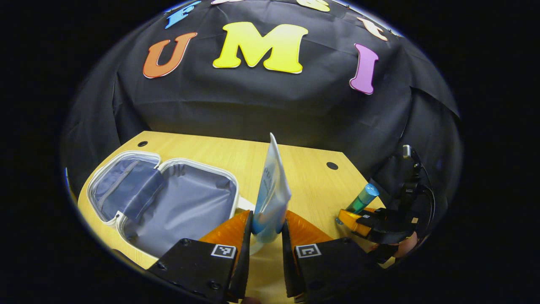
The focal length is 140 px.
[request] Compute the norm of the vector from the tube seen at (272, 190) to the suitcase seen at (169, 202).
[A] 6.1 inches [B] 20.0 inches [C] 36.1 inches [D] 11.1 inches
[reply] [D]
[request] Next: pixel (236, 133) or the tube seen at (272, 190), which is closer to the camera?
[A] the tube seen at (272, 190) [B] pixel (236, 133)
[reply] [A]
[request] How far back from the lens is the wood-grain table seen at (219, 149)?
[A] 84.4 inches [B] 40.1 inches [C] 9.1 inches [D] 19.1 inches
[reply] [D]
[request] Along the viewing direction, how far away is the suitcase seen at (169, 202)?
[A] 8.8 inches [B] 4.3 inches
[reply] [A]
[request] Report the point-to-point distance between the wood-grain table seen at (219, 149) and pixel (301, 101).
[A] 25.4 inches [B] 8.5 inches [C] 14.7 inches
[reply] [C]
